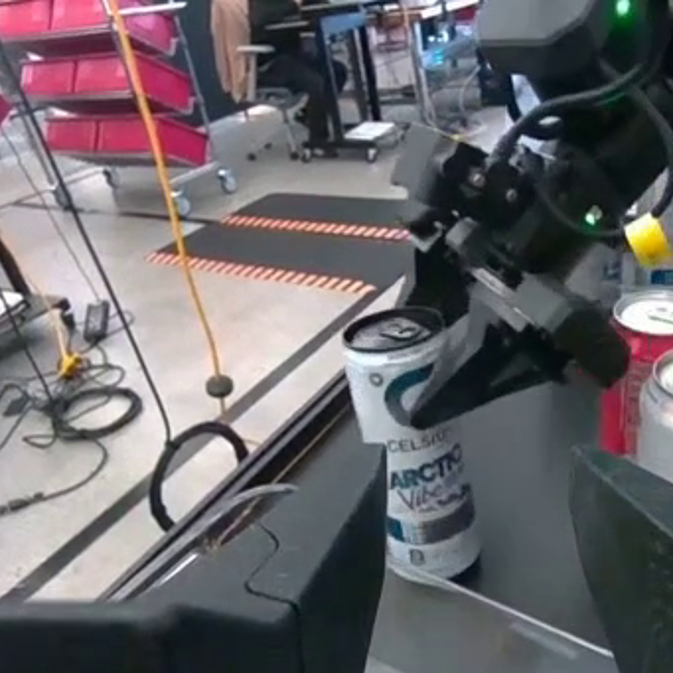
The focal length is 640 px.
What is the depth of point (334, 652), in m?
0.071
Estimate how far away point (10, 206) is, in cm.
421.5
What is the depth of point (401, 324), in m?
0.338
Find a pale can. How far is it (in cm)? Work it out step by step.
Pixel: (417, 474)
Edge pixels: (388, 310), (433, 575)
Span in pixels = sqrt((433 - 388)^2 + (575 - 310)^2) = 269 px
Actual span ≈ 15.2 cm
Distance = focal length * actual span / span in pixels = 640 * 15.2 / 269 = 36.2 cm
